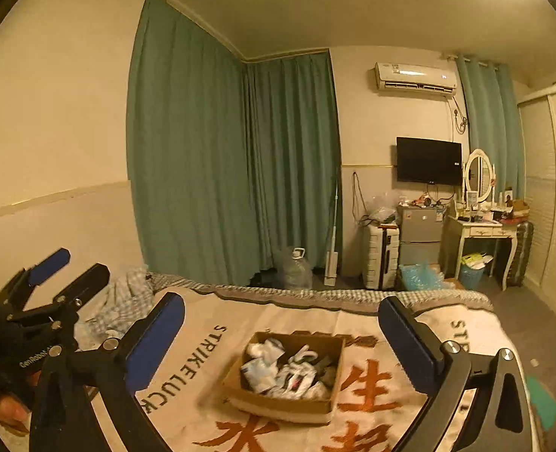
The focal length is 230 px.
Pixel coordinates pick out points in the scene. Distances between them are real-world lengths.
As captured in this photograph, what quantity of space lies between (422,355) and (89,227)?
1032mm

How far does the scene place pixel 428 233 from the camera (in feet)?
5.522

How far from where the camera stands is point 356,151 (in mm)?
2092

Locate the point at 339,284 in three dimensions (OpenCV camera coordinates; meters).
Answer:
(0.611, 0.579, 2.197)

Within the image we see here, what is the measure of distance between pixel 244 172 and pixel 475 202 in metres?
2.361

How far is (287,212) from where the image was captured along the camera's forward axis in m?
2.461

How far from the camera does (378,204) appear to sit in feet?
6.595

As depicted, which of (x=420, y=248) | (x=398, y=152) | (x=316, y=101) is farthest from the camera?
(x=316, y=101)

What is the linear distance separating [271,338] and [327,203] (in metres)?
1.944

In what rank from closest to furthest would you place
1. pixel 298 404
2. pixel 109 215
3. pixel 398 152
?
pixel 298 404, pixel 109 215, pixel 398 152

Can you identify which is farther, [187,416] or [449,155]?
[449,155]

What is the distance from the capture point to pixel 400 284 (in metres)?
1.618

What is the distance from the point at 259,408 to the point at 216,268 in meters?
1.467

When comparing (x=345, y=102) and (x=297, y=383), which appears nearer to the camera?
(x=297, y=383)

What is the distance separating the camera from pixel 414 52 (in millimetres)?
1630

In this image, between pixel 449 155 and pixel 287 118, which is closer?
pixel 449 155

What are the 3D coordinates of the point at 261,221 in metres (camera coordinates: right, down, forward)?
(-0.173, -0.044, 2.483)

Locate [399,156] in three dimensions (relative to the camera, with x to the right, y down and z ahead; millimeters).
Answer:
(1142, -652, 1904)

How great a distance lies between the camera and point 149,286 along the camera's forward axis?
2.832 feet

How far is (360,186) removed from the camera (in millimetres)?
2144

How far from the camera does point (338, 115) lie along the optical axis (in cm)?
207.5

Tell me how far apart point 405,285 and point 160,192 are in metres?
1.755

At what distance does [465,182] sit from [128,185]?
8.753ft
